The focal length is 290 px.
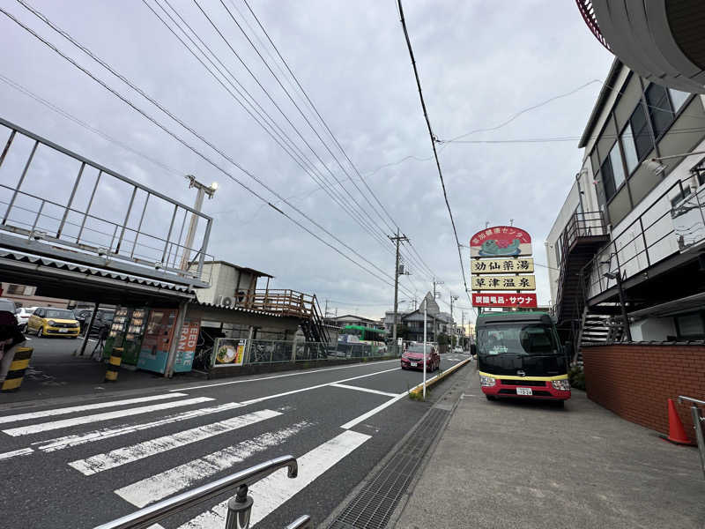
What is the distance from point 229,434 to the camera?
4883mm

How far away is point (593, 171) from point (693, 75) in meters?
13.7

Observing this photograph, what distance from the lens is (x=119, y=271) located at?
8594 millimetres

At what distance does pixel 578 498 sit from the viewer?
3223 millimetres

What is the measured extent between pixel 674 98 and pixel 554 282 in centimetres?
1688

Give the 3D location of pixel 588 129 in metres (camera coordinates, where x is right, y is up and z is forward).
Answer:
(12.28, 7.05, 14.85)

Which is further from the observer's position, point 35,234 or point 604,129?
point 604,129

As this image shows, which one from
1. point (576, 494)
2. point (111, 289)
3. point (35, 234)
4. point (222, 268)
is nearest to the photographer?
point (576, 494)

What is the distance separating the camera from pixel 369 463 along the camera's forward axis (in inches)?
167

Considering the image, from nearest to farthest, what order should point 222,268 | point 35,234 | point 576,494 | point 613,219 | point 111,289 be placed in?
point 576,494, point 35,234, point 111,289, point 613,219, point 222,268

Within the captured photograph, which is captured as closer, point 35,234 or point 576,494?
point 576,494

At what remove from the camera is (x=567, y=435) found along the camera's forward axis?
562cm

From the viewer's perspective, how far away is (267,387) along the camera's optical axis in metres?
9.19

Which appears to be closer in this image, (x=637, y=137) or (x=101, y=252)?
(x=101, y=252)

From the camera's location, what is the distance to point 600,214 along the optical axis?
1343 cm

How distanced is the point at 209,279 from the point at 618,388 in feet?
74.0

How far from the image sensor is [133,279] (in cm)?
838

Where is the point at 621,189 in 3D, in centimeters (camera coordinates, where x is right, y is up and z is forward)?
(1085, 304, 1148)

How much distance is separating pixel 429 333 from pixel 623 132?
213 ft

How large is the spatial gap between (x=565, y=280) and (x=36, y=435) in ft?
55.1

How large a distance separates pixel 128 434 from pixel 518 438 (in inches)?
269

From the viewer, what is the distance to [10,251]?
243 inches

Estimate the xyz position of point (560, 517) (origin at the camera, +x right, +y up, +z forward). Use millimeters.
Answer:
(2093, -2546, 2875)
